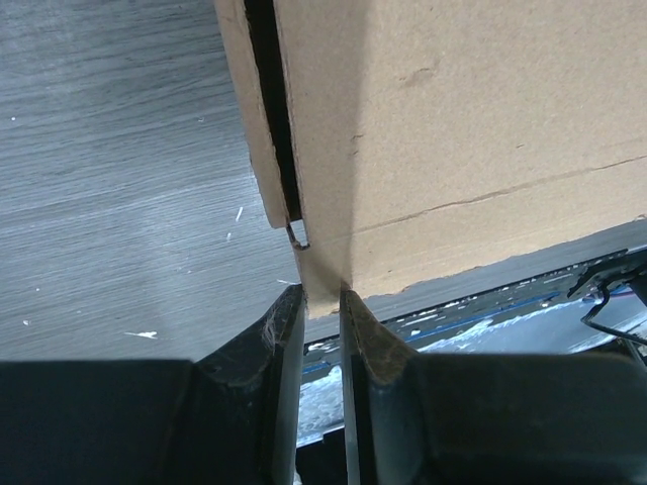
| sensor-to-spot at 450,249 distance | 14.8 centimeters. |
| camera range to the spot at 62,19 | 10.8 centimeters. |
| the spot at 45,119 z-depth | 12.8 centimeters. |
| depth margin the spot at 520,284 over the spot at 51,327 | 18.6 centimeters. |
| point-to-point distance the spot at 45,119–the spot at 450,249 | 14.6 centimeters. |
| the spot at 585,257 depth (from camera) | 40.5 centimeters. |
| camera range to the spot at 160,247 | 19.7 centimeters. |
